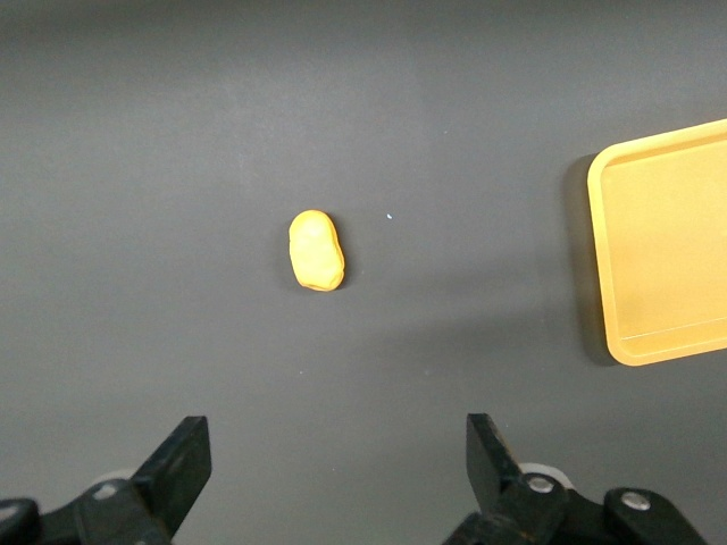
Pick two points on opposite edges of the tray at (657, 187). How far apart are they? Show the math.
Actual size ≈ 26.4 cm
Edge pixels: (657, 135), (657, 361)
Size in pixels = 361 − 135 = 226 px
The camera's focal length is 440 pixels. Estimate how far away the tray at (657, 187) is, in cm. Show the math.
Distance = focal length × actual size ÷ size in pixels = 440 × 26.4 ÷ 226 = 51.4 cm
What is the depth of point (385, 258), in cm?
52.8
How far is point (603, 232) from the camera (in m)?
0.491
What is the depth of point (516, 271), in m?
0.530
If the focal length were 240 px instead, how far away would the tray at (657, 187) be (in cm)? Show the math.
Distance = focal length × actual size ÷ size in pixels = 240 × 26.4 ÷ 226 = 28.0 cm
